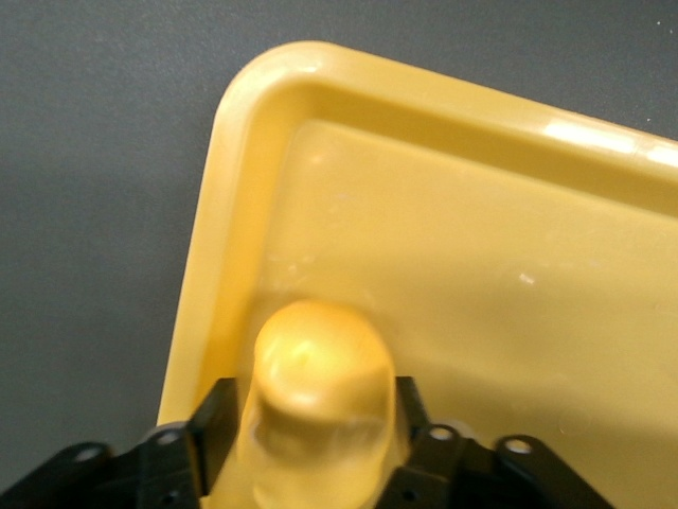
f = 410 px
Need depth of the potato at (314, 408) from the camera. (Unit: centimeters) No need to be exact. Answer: 14 centimeters.
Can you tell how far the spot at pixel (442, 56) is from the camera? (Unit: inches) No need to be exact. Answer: 7 inches.
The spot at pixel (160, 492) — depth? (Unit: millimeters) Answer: 85 millimeters.
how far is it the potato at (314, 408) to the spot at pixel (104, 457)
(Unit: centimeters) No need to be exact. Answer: 7 centimeters.
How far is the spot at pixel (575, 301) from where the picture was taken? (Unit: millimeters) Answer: 184 millimeters.
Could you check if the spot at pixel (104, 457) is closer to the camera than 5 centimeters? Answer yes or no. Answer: No.
